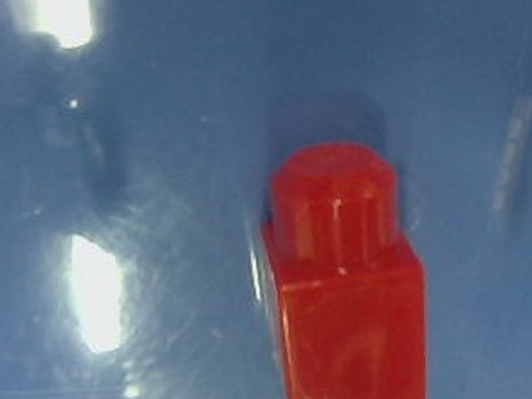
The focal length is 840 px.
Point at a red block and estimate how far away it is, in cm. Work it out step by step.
Location: (343, 266)
Edges: (277, 293), (422, 273)
Span in the image = sqrt((422 - 277)^2 + (293 - 273)^2) = 146 px
Physical span: about 2.9 cm
Distance from the camera = focal length * physical span / span in the image = 840 * 2.9 / 146 = 16.7 cm
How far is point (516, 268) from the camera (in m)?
0.202
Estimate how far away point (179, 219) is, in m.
0.183
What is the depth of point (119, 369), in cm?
19.6
